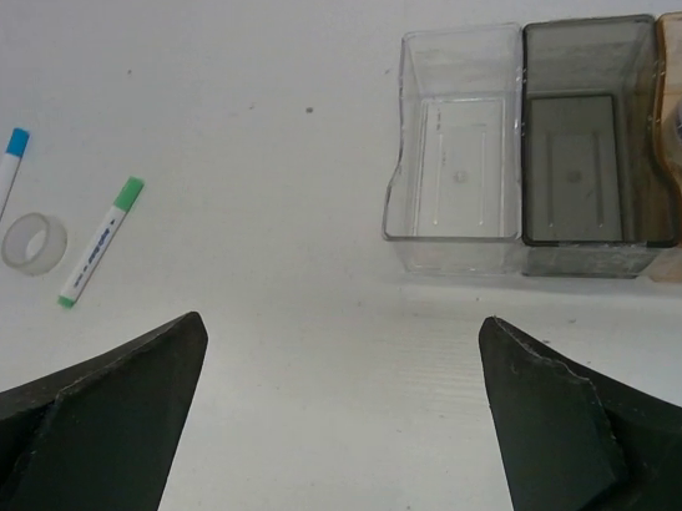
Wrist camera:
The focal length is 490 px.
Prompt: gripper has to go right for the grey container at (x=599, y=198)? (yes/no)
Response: yes

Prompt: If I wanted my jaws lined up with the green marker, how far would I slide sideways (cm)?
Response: 21.8 to the left

